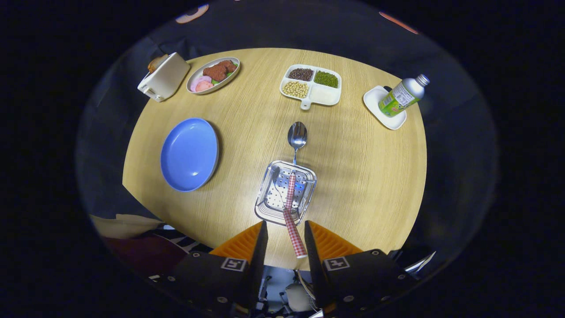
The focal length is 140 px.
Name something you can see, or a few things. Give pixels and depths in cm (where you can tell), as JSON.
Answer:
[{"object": "metal cutlery holder", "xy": [283, 191], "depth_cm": 26.7}, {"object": "bottle", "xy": [402, 96]}, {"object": "blue plate", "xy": [189, 154], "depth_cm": 31.1}, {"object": "spoon", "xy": [297, 134], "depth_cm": 25.6}, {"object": "white toaster", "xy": [163, 77]}, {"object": "white coaster", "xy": [391, 123], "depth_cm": 30.2}]

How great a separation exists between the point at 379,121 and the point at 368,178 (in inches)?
7.12

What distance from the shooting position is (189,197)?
11.87 inches

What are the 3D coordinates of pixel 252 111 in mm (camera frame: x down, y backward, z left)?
(-152, -329, 83)

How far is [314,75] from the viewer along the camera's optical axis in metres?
0.317

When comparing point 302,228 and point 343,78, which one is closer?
point 302,228

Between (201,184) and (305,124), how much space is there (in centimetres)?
28.2

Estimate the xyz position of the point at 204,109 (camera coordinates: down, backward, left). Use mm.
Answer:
(-182, -336, 233)

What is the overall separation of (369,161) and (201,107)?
1.574 ft

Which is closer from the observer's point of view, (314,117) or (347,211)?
(347,211)

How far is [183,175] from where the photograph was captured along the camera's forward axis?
0.303 meters

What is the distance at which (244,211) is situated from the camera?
0.971ft

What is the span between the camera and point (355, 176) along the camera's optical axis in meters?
0.294

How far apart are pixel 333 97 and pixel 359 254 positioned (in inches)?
14.24

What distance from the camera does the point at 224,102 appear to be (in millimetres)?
337

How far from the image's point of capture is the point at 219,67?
321mm

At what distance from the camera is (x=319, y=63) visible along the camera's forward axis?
0.345 metres

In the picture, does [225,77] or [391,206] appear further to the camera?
[225,77]
